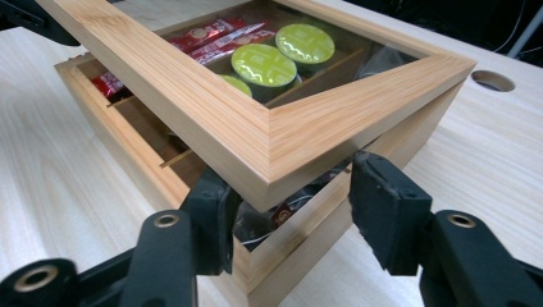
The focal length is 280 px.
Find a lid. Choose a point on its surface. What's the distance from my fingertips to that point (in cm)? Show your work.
Where the fingertips would meet: at (293, 169), depth ≈ 11.2 cm
Lid: at (304, 41), depth ≈ 24.7 cm
Ahead = object depth − fingertip depth = 24.7 − 11.2 = 13.5 cm
Right of the fingertips ≈ 2.1 cm
Down from the fingertips ≈ -10.6 cm
Distance = √(ahead² + right² + down²) = √(13.5² + 2.1² + (-10.6)²) = 17.3 cm
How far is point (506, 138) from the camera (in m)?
0.28
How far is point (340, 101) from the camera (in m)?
0.11
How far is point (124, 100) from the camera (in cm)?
18.6
